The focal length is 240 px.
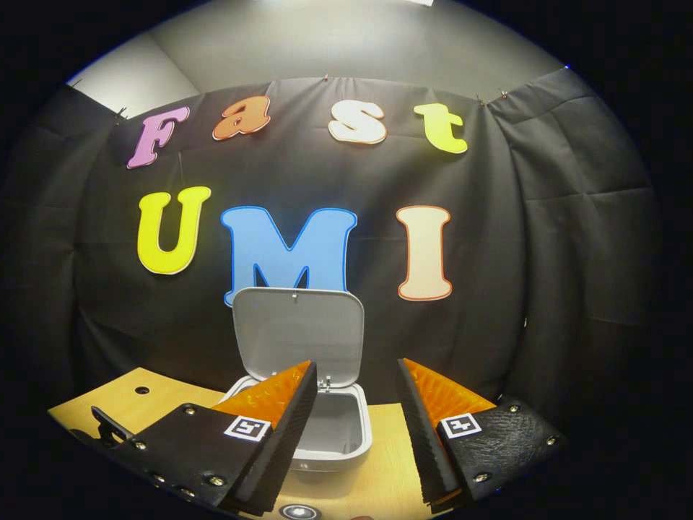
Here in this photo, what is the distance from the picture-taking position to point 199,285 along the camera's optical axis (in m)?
0.516

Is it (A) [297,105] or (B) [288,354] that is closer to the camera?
(B) [288,354]

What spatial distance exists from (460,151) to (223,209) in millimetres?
751

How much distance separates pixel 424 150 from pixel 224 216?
2.012ft

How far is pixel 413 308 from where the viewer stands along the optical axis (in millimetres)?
578

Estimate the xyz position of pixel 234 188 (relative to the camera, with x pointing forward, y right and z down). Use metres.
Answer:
(0.540, -0.300, -0.216)

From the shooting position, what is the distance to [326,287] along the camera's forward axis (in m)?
0.550

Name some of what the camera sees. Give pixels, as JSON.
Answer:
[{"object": "bin", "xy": [333, 430]}]

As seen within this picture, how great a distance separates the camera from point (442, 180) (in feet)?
2.010

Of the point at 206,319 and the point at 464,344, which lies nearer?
the point at 206,319

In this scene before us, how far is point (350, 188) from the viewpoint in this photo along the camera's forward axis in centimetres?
57.7

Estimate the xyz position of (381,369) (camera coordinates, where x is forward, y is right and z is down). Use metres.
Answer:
(0.557, 0.092, 0.336)

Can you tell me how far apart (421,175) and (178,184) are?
728mm

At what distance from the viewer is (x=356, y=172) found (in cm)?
58.2

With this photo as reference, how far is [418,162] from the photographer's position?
60.5cm

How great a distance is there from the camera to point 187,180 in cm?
52.4

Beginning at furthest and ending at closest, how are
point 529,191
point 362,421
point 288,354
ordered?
point 529,191 > point 288,354 > point 362,421

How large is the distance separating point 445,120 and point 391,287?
2.240 feet
